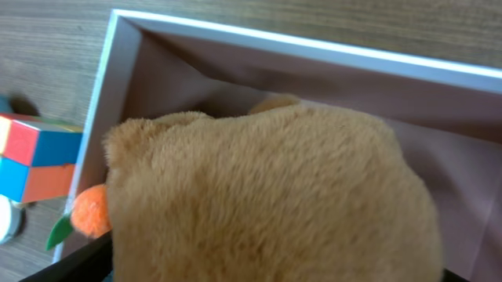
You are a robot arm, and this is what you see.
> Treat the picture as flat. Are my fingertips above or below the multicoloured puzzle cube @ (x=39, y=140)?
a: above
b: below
b
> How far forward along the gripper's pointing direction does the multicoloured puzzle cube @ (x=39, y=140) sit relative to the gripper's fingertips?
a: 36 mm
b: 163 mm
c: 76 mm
c
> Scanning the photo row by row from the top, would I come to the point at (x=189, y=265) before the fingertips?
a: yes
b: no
b
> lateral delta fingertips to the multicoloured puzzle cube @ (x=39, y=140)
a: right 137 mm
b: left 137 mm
b
